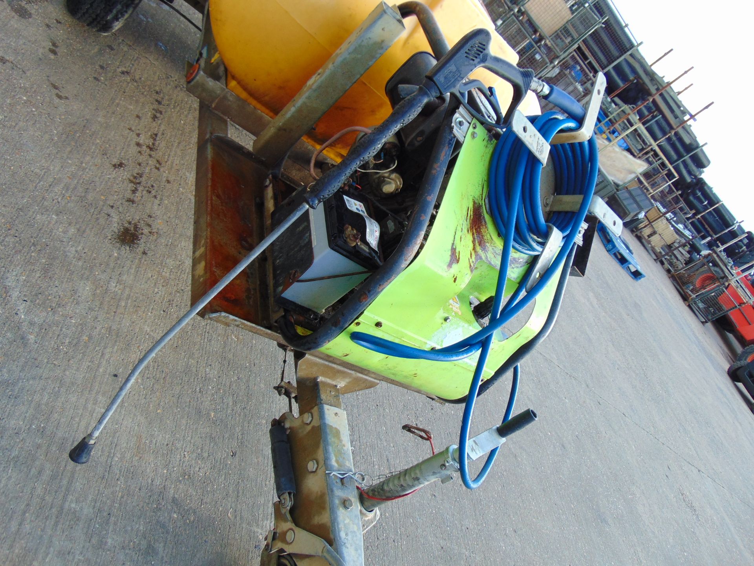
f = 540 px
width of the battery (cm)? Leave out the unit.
20.4
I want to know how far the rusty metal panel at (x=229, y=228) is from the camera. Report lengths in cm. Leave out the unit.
110.7
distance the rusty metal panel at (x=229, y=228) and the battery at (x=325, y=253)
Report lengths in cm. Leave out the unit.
27.5
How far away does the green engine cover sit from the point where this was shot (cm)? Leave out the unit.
101.8
